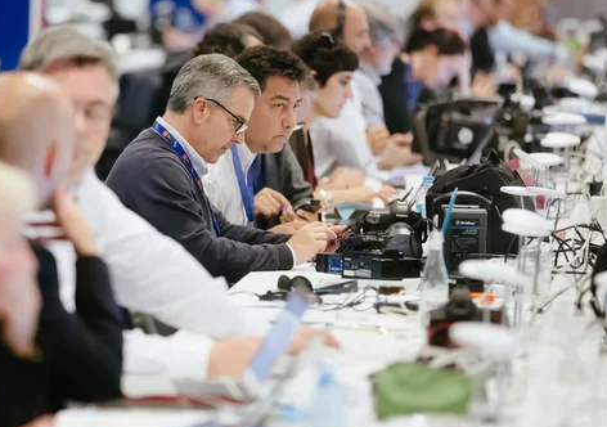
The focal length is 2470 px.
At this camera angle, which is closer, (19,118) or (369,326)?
(19,118)

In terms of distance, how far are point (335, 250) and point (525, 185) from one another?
642mm

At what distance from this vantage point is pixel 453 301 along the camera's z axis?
15.1 feet

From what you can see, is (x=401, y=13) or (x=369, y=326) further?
(x=401, y=13)

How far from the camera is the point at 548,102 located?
11576mm

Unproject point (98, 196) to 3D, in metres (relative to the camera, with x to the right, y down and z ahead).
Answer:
(-0.39, -0.03, 4.74)

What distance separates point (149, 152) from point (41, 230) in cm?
243

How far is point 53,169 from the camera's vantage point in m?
3.95

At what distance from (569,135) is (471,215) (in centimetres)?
185

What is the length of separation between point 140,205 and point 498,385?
263cm

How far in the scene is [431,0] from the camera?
52.3 feet

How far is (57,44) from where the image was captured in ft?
15.1

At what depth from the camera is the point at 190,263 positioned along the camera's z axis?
15.8 ft

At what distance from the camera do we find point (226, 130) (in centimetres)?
676

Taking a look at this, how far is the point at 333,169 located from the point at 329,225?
299cm

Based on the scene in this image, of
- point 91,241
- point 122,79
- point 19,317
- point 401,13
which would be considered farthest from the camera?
point 401,13

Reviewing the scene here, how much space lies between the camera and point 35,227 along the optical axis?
4193 millimetres

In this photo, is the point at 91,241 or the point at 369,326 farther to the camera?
the point at 369,326

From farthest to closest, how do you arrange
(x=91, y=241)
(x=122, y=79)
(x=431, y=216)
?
1. (x=122, y=79)
2. (x=431, y=216)
3. (x=91, y=241)

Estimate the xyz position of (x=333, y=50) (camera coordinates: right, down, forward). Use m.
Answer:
(0.12, -0.62, 9.43)

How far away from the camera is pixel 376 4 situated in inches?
524

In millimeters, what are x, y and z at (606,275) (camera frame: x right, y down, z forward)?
(520, 107, 4242)

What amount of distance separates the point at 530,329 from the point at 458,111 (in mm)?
5957
